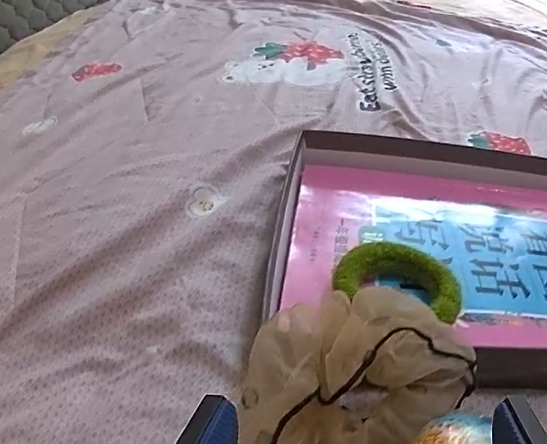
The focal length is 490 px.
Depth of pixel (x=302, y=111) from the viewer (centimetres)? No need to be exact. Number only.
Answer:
50
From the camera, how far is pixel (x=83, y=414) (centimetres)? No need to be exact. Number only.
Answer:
23
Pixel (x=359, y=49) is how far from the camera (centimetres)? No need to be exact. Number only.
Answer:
66
